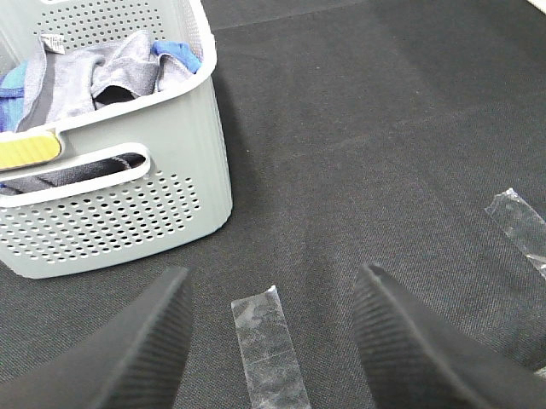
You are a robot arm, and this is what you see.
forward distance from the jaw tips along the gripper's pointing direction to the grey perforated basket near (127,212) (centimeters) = 23.6
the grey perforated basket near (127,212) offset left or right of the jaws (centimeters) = 12.2 left
